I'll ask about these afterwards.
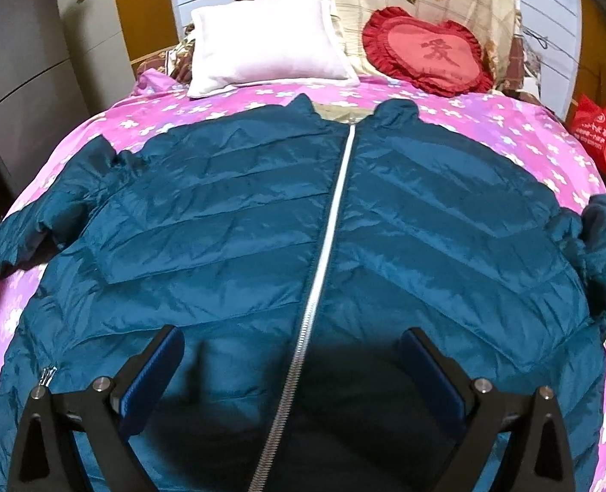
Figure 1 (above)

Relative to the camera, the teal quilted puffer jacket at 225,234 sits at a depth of 0.20 m.
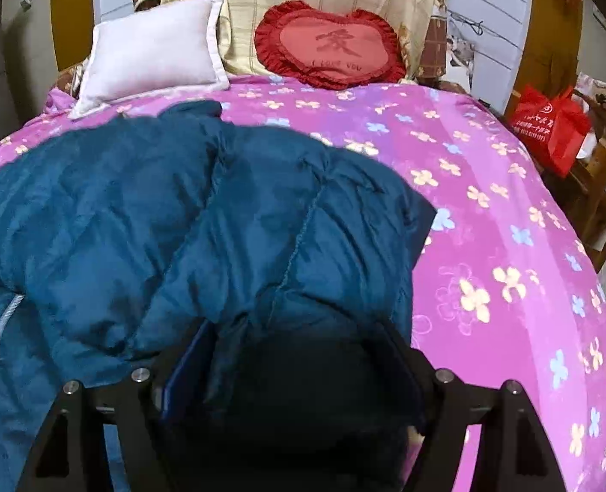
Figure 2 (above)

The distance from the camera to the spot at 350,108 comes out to 0.43 m.
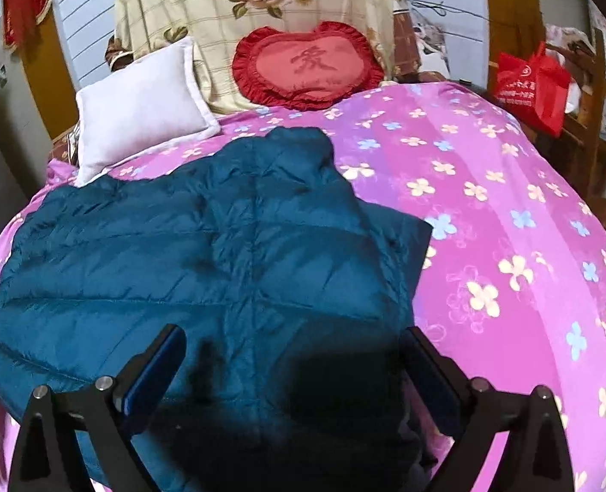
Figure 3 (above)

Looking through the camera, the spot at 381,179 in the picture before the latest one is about 0.15 m away.
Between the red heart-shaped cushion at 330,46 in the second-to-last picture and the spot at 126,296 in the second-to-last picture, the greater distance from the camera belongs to the red heart-shaped cushion at 330,46 in the second-to-last picture.
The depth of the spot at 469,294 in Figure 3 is 0.20 m.
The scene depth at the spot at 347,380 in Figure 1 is 0.13 m.
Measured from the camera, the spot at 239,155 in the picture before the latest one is 0.15 m away.
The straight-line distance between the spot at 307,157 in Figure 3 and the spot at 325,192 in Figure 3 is 0.04 m.
